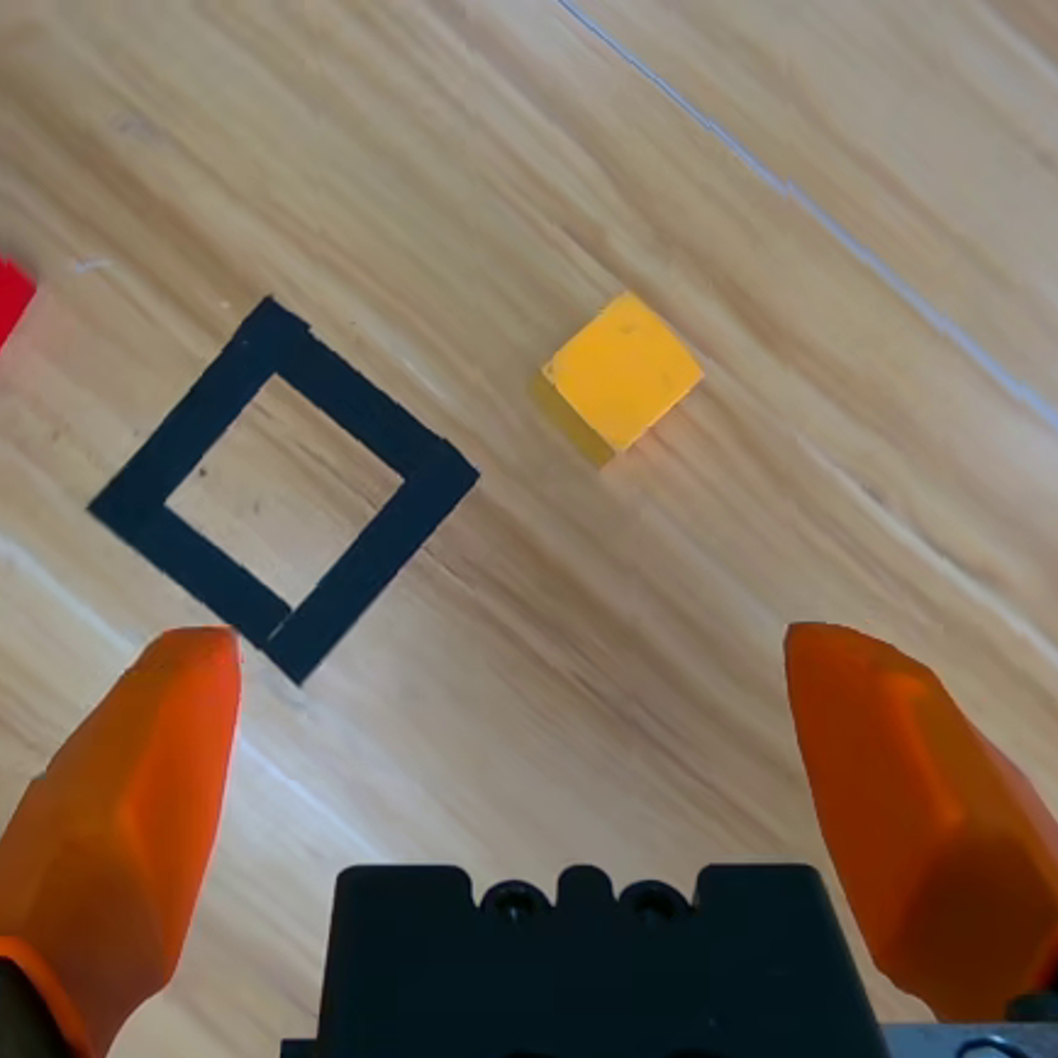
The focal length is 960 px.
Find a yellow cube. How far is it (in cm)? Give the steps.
Position in the image: (625, 371)
Endpoints: (563, 427), (668, 329)
Apparent size = sqrt((668 - 563)**2 + (427 - 329)**2) = 144 px
Actual size ~ 4.7 cm
Distance = focal length * actual size / apparent size = 960 * 4.7 / 144 = 31.3 cm
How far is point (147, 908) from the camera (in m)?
0.107
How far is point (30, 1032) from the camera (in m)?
0.084
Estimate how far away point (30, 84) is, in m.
0.348
